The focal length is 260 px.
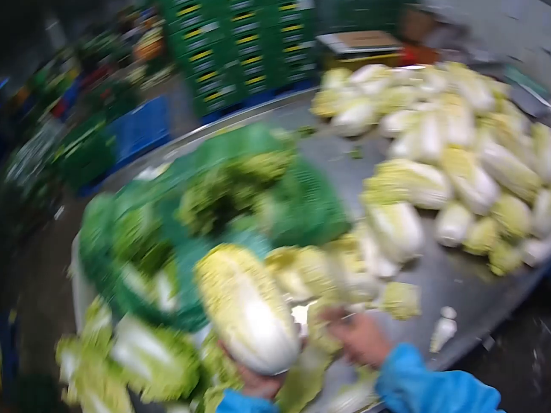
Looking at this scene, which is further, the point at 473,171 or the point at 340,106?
the point at 340,106

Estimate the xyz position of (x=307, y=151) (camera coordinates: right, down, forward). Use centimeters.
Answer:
(10.6, -18.8, 87.2)

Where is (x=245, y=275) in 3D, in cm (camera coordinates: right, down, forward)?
(-4.6, 10.0, 37.2)

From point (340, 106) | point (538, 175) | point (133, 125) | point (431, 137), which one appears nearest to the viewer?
point (538, 175)

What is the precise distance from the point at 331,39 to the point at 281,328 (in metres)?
2.065

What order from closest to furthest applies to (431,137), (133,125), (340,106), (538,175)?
(538,175)
(431,137)
(340,106)
(133,125)

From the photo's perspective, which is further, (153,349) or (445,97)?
(445,97)

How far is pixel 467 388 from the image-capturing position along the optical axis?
22.6 centimetres

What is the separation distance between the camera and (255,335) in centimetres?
32.1

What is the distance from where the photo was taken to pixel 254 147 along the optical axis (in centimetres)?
70.4

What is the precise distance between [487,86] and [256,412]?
1019 millimetres

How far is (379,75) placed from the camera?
0.945m

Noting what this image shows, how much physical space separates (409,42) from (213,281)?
245.6cm

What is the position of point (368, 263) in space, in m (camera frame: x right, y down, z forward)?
(0.224, 0.139, 0.594)

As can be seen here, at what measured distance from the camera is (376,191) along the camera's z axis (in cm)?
63.0

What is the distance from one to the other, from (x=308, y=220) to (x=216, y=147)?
0.350 metres

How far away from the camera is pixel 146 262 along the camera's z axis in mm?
690

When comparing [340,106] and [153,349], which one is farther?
[340,106]

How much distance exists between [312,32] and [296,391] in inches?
87.99

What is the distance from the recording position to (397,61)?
5.267 ft

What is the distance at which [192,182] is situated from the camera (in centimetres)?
67.2

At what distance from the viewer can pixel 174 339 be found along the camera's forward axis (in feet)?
1.803

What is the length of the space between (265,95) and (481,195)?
6.721 ft
